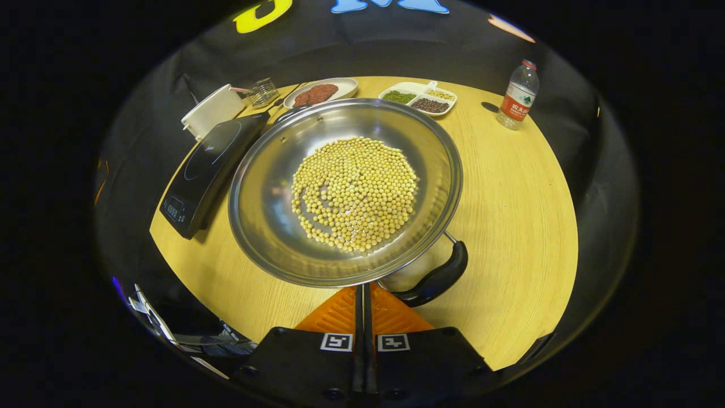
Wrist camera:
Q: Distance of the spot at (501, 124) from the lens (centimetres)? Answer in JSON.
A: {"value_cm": 28.2}
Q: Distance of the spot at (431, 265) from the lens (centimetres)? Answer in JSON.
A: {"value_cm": 18.9}
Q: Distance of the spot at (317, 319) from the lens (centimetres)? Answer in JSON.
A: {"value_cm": 8.6}
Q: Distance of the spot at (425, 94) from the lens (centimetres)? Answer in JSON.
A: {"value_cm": 33.1}
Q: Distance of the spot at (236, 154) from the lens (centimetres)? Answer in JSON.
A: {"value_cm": 28.6}
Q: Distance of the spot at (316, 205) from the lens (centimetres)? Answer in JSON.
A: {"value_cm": 21.7}
